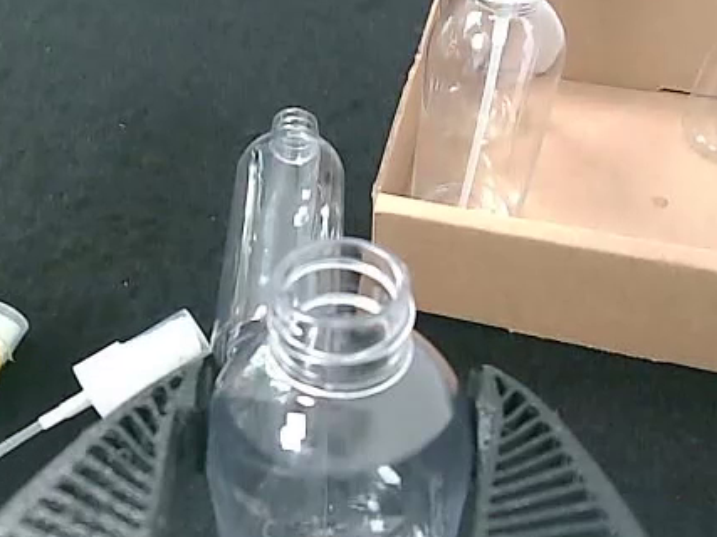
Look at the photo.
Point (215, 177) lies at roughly 0.309 metres from the camera.
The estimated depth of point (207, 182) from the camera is 0.307 metres.
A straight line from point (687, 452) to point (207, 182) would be 0.197 metres long.
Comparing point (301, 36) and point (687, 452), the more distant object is point (301, 36).
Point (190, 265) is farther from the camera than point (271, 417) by 0.174 metres.
